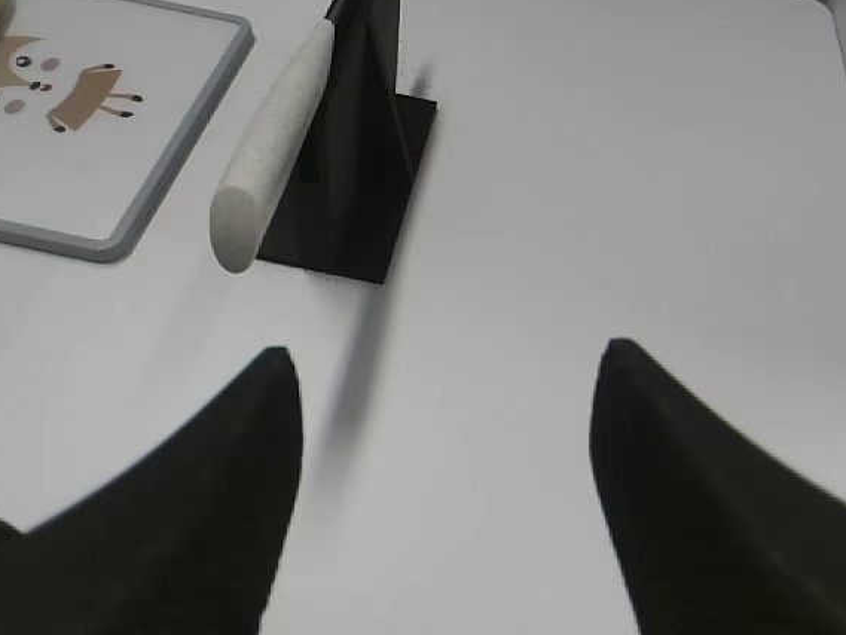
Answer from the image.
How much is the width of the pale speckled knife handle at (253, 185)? The pale speckled knife handle at (253, 185): about 2.1 cm.
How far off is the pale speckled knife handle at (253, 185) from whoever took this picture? The pale speckled knife handle at (253, 185) sits about 26.2 cm away.
